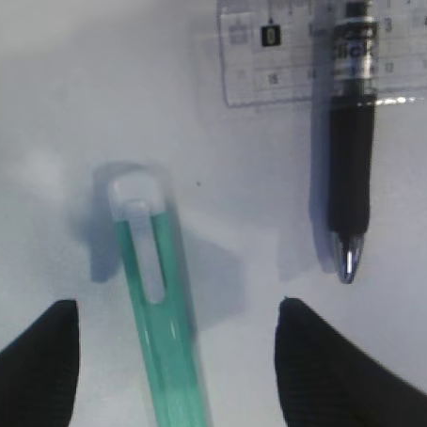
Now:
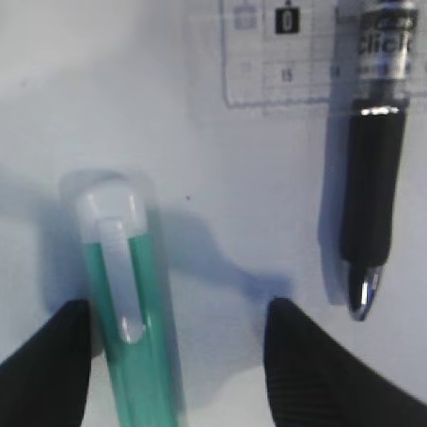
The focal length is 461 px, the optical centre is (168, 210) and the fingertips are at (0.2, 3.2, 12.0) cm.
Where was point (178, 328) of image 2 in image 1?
[194, 295]
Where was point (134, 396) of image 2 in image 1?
[159, 351]
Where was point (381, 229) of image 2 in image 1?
[361, 204]
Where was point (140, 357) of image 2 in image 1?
[163, 318]
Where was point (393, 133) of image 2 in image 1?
[365, 122]
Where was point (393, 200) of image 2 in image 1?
[369, 179]
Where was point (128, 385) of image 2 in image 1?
[154, 341]
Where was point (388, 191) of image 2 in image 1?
[365, 172]
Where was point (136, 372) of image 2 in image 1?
[160, 331]
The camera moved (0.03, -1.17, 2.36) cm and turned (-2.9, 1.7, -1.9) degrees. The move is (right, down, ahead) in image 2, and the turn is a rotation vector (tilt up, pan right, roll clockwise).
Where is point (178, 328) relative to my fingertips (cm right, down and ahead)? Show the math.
Same point in image 1: (194, 295)
Lens distortion: small
Without the rotation = (194, 295) rotated by (2.9, -1.7, 1.9) degrees = (178, 272)
Disparity in y = 272 - 328 = -56 px
Pixels from centre = 272 - 210 = 62 px
Depth = (focal length * move down - pixels from centre * move ahead) / disparity = (461 * (-1.17) - 62 * 2.36) / (-56) = (-539.37 - 146.32) / (-56) = -685.69 / (-56) = 12.2 cm
Right of the camera = (x - centre x) * depth / focal length = (178 - 168) * 12.2 / 461 = 0.3 cm
Down from the camera = (y - centre y) * depth / focal length = (328 - 210) * 12.2 / 461 = 3.1 cm
Offset = (right, down, depth) - fingertips = (0.3, 3.1, 12.2) - (0.2, 3.2, 12.0) = (0.1, -0.1, 0.2) cm
Between the fingers? yes
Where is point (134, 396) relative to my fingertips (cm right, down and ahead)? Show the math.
Same point in image 1: (159, 351)
Lens distortion: small
Without the rotation = (159, 351) rotated by (2.9, -1.7, 1.9) degrees = (141, 325)
Disparity in y = 325 - 396 = -71 px
Pixels from centre = 325 - 210 = 115 px
Depth = (focal length * move down - pixels from centre * move ahead) / disparity = (461 * (-1.17) - 115 * 2.36) / (-71) = (-539.37 - 271.4) / (-71) = -810.77 / (-71) = 11.4 cm
Right of the camera = (x - centre x) * depth / focal length = (134 - 168) * 11.4 / 461 = -0.8 cm
Down from the camera = (y - centre y) * depth / focal length = (396 - 210) * 11.4 / 461 = 4.6 cm
Offset = (right, down, depth) - fingertips = (-0.8, 4.6, 11.4) - (0.2, 3.2, 12.0) = (-1.0, 1.4, -0.6) cm
Between the fingers? maybe
